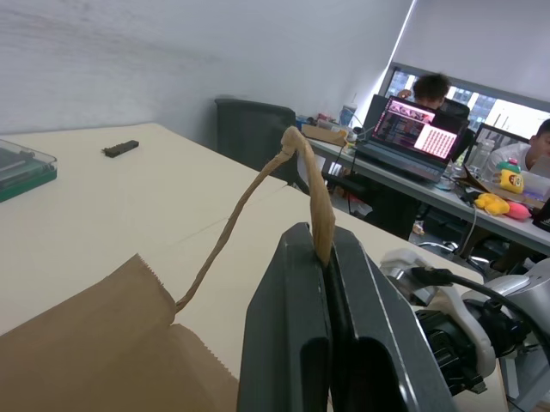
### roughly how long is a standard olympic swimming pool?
50 metres

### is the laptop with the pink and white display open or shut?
it's open

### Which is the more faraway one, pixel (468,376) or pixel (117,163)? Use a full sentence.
Given pixel (468,376) and pixel (117,163), the farther one from the lens is pixel (117,163).

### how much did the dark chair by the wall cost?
can't tell from the photo

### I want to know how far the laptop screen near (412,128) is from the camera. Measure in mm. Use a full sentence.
The laptop screen near (412,128) is at a depth of 1300 millimeters.

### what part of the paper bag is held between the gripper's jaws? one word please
handle

